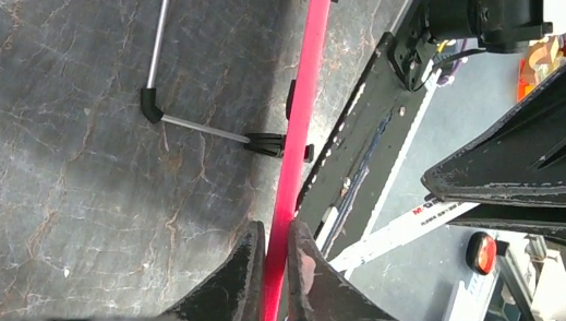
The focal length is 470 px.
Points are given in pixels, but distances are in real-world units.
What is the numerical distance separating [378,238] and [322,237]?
0.323 m

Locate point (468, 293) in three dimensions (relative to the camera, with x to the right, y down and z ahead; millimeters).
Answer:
(305, 218, 769)

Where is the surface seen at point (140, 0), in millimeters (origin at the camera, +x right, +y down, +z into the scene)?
(-98, -109, 324)

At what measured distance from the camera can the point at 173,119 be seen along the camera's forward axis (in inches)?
13.62

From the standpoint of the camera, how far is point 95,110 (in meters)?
0.309

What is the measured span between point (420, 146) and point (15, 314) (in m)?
0.500

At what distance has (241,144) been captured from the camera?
1.323ft

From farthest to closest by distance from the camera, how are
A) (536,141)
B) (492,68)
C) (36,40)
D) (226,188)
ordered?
1. (492,68)
2. (226,188)
3. (36,40)
4. (536,141)

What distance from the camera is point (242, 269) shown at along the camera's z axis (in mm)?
102

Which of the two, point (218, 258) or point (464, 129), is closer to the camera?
point (218, 258)

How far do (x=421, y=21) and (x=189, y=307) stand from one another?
0.562 m

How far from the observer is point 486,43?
53.5 cm

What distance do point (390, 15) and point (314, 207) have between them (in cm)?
24.4

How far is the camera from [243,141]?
0.398 metres

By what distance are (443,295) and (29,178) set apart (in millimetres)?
628

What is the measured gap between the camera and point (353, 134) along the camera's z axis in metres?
0.520

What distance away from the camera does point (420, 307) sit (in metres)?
0.675

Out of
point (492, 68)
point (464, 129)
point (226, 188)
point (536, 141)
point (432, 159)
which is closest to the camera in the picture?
point (536, 141)

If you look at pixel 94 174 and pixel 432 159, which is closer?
pixel 94 174

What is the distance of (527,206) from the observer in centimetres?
17.4

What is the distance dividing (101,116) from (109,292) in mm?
123

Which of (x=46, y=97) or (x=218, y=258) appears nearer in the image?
(x=46, y=97)

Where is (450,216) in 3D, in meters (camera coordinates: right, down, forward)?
(0.064, 0.021, 0.178)
